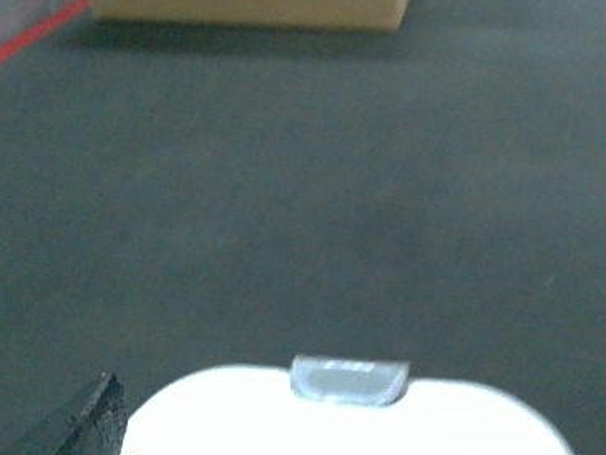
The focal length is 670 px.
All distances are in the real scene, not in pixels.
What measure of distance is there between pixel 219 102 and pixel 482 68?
1.047ft

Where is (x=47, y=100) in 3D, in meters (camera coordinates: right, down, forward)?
(-0.290, -0.144, 0.790)

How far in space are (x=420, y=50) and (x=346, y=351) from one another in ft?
1.844

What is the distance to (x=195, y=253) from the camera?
1.692ft

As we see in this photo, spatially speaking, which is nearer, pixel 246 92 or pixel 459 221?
pixel 459 221

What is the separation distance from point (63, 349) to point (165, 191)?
7.78 inches

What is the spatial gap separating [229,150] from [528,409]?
394mm

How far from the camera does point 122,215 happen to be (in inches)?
22.44

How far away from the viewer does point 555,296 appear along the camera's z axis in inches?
17.51

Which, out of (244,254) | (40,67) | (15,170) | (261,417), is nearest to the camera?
(261,417)

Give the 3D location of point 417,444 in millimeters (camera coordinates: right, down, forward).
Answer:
(59, 112, 339)

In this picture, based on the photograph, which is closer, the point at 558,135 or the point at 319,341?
the point at 319,341

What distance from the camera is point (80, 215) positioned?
574 mm

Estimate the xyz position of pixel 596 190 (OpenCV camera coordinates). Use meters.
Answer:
(0.252, -0.032, 0.560)

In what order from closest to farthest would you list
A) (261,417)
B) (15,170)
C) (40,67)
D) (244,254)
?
(261,417)
(244,254)
(15,170)
(40,67)

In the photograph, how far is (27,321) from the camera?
46.4 cm

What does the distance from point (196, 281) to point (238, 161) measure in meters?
0.181

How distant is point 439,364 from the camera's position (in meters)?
0.401

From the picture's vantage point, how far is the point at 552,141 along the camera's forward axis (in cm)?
64.1

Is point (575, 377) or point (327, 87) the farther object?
point (327, 87)

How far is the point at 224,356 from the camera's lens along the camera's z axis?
16.62 inches

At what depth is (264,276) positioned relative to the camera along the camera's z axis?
0.487 meters

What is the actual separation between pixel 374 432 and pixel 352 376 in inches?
1.55
